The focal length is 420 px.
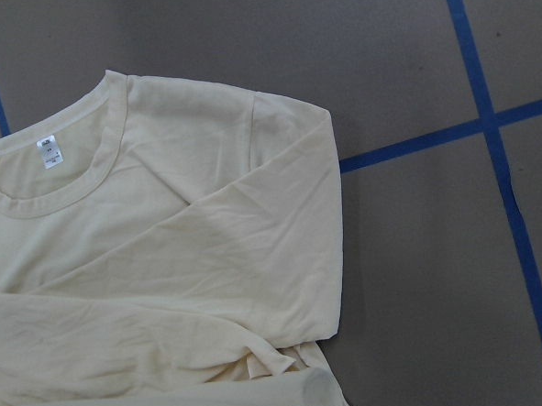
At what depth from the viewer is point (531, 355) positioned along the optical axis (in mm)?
301

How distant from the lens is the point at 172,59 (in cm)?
35.1

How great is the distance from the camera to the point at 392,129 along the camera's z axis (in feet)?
1.037

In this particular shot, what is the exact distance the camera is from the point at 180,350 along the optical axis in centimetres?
36.1

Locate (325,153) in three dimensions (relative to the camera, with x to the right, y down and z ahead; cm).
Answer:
(4.0, -3.7, 31.6)

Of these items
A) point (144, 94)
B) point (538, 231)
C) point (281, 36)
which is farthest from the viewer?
point (144, 94)

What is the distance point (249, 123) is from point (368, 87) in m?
0.093

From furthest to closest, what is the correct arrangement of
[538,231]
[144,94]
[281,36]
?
[144,94] > [281,36] > [538,231]

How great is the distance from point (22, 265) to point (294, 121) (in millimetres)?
283

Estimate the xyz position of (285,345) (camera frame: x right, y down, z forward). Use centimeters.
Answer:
(1.2, 11.5, 34.1)

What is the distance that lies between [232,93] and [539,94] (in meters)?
0.220

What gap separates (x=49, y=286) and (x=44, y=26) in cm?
23.4

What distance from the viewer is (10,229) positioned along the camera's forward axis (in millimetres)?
391

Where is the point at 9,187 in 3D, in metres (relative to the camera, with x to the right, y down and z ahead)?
(-0.242, -0.014, 0.392)

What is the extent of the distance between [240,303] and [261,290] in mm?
22

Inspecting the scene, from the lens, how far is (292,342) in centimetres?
33.9

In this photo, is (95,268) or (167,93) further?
(95,268)

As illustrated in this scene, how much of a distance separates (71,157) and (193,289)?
160mm

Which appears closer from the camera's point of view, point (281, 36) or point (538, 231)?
point (538, 231)

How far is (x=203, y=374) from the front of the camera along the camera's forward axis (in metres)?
0.358

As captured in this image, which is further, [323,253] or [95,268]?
[95,268]

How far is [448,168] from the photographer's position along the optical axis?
30.8 centimetres

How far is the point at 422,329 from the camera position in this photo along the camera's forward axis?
318 millimetres
